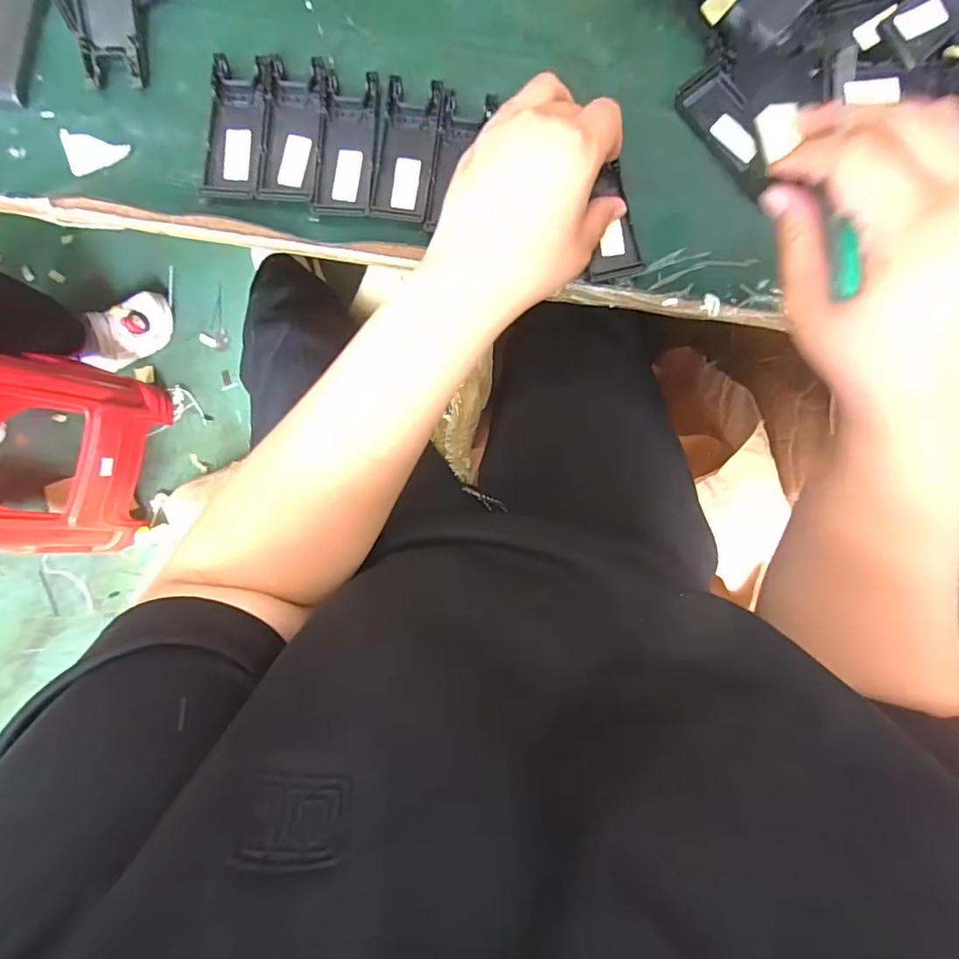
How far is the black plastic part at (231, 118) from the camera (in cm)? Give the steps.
Opposite edges: (256, 57), (245, 199)
Actual span: about 9.8 cm
Apparent span = sqrt((256 - 245)^2 + (199 - 57)^2) = 142 px
Focal length: about 500 px
Distance = focal length * actual span / apparent span = 500 * 9.8 / 142 = 34.5 cm
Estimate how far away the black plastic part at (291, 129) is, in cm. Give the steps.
Opposite edges: (313, 58), (299, 201)
Actual span: about 9.9 cm
Apparent span = sqrt((313 - 299)^2 + (201 - 58)^2) = 144 px
Distance = focal length * actual span / apparent span = 500 * 9.9 / 144 = 34.4 cm
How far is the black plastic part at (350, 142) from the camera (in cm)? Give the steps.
Opposite edges: (368, 72), (352, 216)
Actual span: about 10.0 cm
Apparent span = sqrt((368 - 352)^2 + (216 - 72)^2) = 145 px
Distance = focal length * actual span / apparent span = 500 * 10.0 / 145 = 34.5 cm
